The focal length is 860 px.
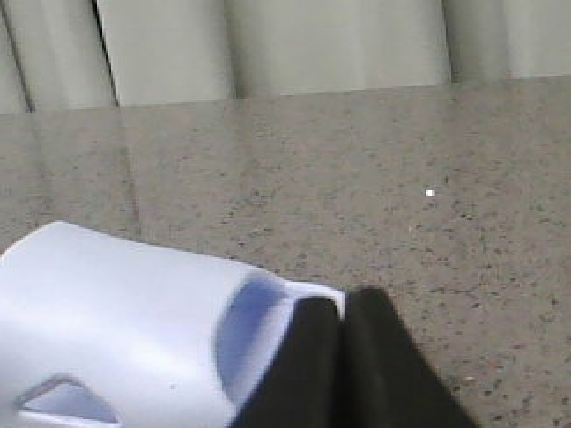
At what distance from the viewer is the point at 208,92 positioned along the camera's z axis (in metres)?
0.659

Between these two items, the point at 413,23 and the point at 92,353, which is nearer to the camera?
the point at 92,353

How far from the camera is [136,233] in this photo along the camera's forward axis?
1.481 feet

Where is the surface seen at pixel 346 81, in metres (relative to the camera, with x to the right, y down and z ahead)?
(0.046, -0.100, 0.644)

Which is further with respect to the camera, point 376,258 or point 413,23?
point 413,23

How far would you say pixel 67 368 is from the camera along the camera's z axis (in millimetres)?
260

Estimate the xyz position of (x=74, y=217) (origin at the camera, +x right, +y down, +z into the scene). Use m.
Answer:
(-0.115, 0.001, 0.484)

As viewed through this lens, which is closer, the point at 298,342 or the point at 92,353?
the point at 298,342

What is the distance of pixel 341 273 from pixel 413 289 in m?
0.036

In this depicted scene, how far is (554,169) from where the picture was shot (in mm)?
446

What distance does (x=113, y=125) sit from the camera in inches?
24.97

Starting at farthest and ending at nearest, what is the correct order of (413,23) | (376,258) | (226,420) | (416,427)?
(413,23), (376,258), (226,420), (416,427)

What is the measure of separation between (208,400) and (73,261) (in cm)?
7.2

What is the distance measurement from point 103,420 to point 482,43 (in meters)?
0.454

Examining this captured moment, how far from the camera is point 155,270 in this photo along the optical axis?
0.294m

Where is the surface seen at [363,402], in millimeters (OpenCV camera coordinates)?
(8, 19, 88)

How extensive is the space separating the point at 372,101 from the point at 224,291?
343 millimetres

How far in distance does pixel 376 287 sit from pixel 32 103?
439 millimetres

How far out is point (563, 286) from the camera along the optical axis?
0.340 meters

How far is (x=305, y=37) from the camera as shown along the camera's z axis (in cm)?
64.8

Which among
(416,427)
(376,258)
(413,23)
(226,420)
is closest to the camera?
(416,427)

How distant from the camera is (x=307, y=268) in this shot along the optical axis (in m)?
0.386

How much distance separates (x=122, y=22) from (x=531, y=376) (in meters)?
0.454
